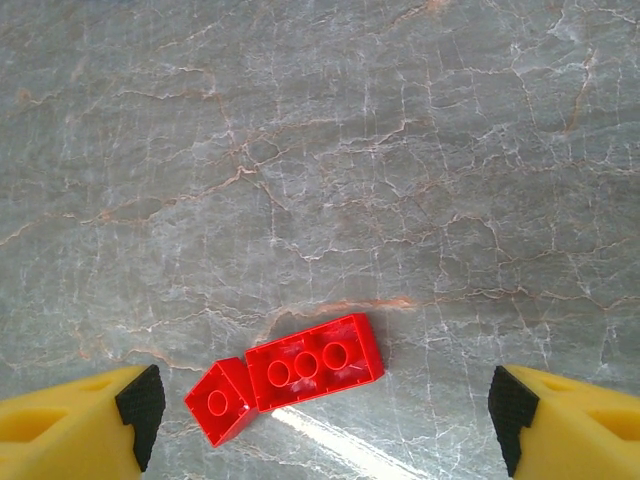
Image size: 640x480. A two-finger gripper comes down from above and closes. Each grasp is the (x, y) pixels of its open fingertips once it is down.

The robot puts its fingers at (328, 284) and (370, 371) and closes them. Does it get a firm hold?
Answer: No

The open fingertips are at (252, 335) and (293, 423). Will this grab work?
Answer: Yes

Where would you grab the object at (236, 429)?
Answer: [[267, 323], [304, 423]]

